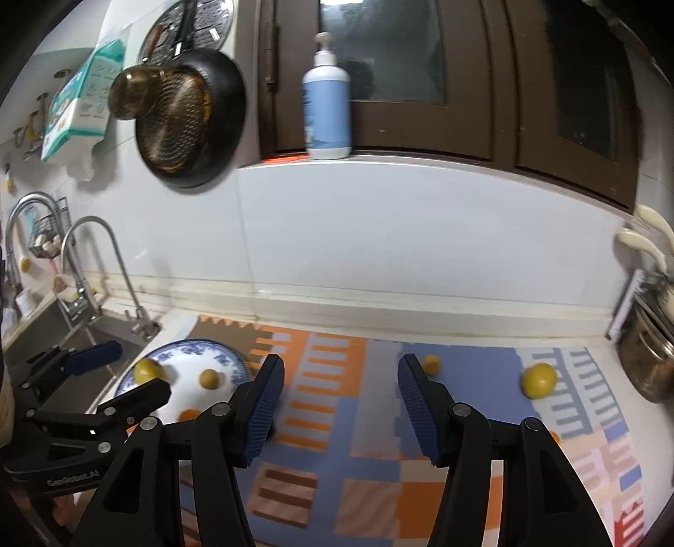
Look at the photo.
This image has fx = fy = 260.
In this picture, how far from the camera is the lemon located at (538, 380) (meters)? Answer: The z-distance from the camera to the lemon located at (538, 380) is 0.241 meters.
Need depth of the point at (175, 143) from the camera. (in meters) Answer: The distance from the camera to the point at (175, 143) is 0.262 meters.
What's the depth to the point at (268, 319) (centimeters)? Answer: Relative to the camera, the point at (268, 319) sits at a depth of 42.6 centimeters.
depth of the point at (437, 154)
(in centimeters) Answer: The point at (437, 154) has a depth from the camera of 32.6 centimeters.
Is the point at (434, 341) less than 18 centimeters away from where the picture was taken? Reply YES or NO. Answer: NO
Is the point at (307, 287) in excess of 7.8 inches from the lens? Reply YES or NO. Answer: YES
